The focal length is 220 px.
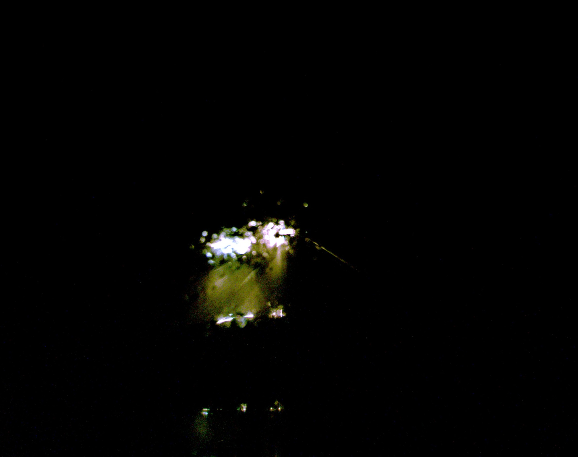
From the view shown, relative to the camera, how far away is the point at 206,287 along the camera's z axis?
19.2 feet

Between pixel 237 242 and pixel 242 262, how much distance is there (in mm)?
1074

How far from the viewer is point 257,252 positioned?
12.1 m

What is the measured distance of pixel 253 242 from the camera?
40.2ft

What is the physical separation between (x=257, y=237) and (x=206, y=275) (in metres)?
5.18

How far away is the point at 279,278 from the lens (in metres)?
6.83

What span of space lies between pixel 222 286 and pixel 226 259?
593 centimetres

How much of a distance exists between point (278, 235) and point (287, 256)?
28243 millimetres

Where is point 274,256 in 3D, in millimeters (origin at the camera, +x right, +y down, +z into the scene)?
(-1043, 1588, 11940)

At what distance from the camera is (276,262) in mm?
9635

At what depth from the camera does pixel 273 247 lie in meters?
17.8

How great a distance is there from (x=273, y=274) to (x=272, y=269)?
874 millimetres

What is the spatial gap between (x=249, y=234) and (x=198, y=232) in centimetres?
3413

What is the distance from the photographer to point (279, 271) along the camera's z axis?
762 centimetres

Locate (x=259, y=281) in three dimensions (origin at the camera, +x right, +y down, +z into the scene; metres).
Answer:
(-1.03, 1.62, 6.59)

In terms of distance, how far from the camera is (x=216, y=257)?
1176cm

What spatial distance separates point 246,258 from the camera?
38.5 ft

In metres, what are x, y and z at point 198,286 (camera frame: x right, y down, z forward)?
(-2.55, 1.59, 5.84)
